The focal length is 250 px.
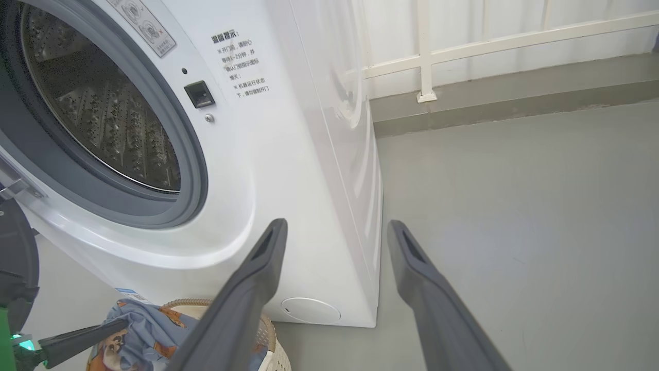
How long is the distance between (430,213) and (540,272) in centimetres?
22.2

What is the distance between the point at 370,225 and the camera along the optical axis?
1.432 feet

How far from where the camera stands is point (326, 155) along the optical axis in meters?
0.232

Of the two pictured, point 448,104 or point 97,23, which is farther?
point 448,104

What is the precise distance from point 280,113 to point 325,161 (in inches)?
2.45

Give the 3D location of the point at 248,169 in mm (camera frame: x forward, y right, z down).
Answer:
(238, -77, -14)

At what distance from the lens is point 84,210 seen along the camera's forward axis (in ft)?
1.280

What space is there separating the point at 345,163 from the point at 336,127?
4.6cm

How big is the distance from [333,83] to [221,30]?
0.135 m

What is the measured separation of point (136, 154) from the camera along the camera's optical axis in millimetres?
521

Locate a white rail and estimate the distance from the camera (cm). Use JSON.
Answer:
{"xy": [421, 51], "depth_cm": 75.8}

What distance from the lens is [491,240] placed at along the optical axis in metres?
0.487

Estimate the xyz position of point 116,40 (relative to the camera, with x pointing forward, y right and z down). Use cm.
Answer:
(19.2, -17.2, -11.6)

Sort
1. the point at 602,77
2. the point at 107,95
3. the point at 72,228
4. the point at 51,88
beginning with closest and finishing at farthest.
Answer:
the point at 51,88 → the point at 72,228 → the point at 107,95 → the point at 602,77

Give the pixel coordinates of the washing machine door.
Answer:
(18, 263)

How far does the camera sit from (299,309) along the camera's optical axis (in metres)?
0.414

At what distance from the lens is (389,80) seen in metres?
0.867

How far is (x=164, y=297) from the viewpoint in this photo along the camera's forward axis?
0.495 metres

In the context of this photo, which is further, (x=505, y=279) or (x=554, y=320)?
(x=505, y=279)
